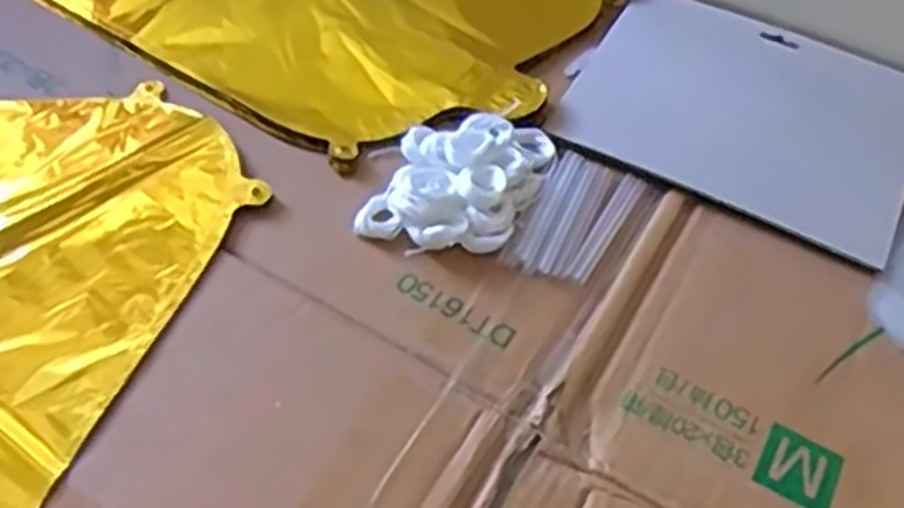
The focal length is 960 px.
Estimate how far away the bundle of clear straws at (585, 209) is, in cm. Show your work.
Edge pixels: (609, 166), (545, 277)
Real size: about 6.7 cm
Size in the image = sqrt((609 - 545)^2 + (277 - 166)^2) = 128 px
Distance = focal length * real size / size in the image = 960 * 6.7 / 128 = 50.2 cm
